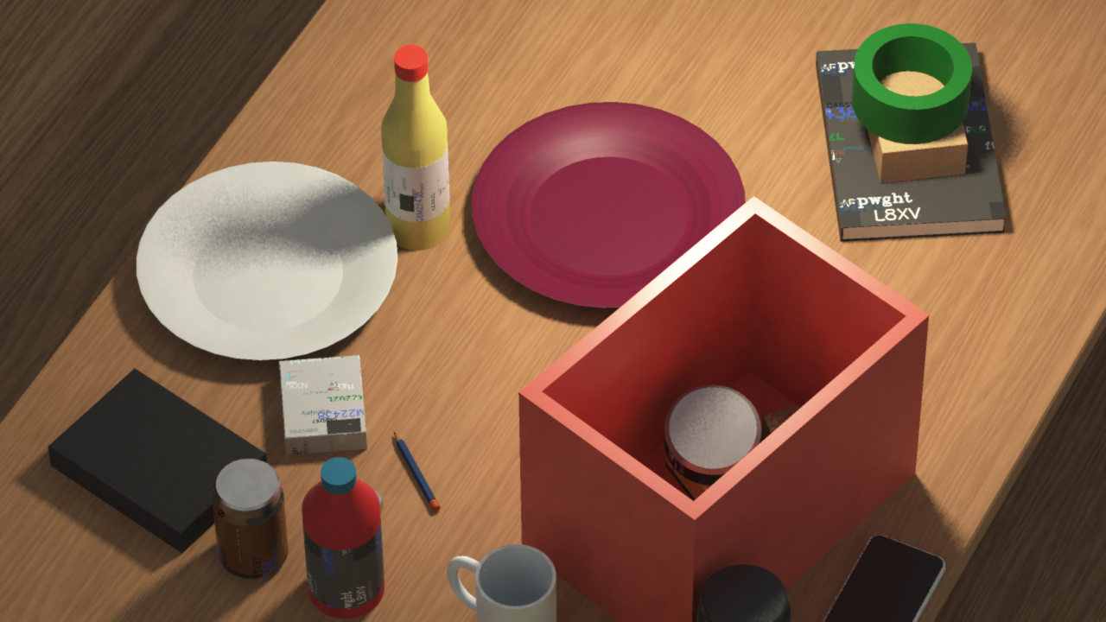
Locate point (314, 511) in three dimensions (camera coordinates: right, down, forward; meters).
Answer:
(-0.203, 0.171, 3.927)

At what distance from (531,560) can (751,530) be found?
19.4 centimetres

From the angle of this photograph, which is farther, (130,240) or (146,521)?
(130,240)

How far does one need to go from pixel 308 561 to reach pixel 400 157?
419mm

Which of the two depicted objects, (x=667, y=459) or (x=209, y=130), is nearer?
(x=667, y=459)

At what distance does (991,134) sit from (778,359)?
0.36 meters

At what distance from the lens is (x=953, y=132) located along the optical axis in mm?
4289

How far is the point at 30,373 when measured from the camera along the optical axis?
5.00m

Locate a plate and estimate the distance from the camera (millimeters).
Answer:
[600, 199], 4318 millimeters

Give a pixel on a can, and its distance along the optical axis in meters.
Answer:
(710,432), 4.034 meters

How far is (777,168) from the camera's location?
4347 mm

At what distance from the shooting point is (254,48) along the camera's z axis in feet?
17.41

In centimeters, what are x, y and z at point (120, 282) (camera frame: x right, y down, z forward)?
(-40.0, -2.6, 426.2)

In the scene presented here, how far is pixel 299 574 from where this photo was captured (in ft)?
13.27

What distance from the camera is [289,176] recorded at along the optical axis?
4.32 metres

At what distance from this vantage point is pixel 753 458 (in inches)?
151.36

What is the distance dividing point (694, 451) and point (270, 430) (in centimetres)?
39.7

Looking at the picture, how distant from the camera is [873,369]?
391.6 centimetres

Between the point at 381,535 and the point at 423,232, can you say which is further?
the point at 423,232
